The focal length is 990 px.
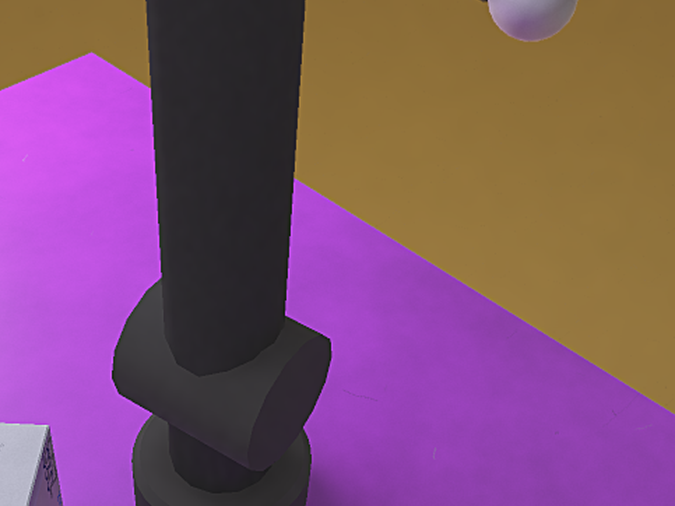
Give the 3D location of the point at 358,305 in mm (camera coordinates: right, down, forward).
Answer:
(13, 33, 627)

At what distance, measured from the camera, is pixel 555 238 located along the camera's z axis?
5.738ft

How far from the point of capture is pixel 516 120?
2018 millimetres

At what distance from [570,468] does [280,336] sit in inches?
8.42

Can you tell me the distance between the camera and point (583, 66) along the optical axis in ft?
7.241

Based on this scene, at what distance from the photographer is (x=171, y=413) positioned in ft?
1.416

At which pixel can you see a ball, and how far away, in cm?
(530, 4), 60.9 cm

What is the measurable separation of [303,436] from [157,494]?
0.260 feet

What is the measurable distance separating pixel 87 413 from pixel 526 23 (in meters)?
0.350

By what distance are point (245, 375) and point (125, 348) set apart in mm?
58

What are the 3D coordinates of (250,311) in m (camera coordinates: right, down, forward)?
(-0.034, 0.023, 0.394)

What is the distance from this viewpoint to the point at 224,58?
0.314 m

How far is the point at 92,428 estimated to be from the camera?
0.538 m

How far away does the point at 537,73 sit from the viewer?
2166 millimetres

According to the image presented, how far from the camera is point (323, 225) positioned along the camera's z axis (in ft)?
2.239
